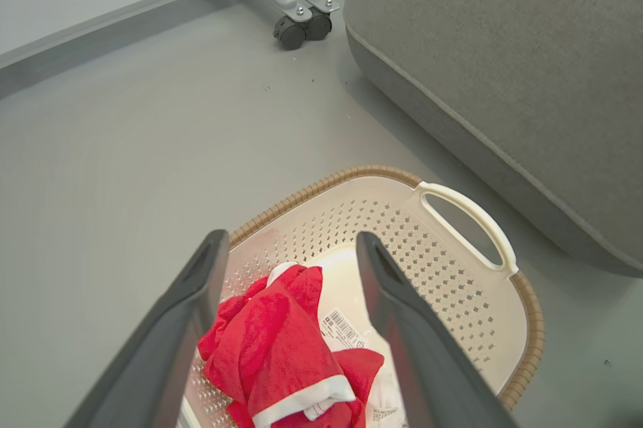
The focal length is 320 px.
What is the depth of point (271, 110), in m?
0.56
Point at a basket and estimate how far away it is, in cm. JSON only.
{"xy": [529, 325], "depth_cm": 25.9}
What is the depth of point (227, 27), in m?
0.66
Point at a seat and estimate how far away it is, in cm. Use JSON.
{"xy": [517, 84], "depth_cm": 33.0}
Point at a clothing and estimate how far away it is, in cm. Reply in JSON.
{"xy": [276, 351], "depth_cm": 27.8}
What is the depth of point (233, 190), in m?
0.48
